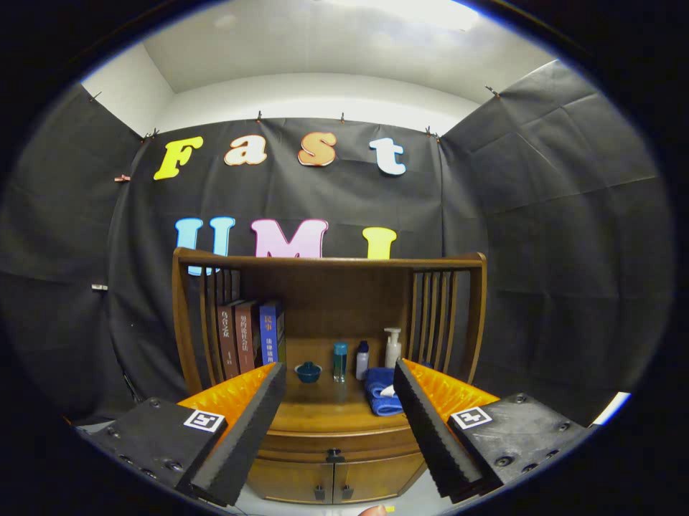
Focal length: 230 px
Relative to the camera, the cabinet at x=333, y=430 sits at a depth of 37 cm.
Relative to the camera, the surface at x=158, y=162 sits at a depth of 88 cm.
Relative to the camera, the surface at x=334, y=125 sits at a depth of 99 cm.
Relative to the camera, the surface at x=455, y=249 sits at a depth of 101 cm.
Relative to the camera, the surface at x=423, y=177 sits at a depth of 103 cm.
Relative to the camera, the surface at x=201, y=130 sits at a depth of 91 cm.
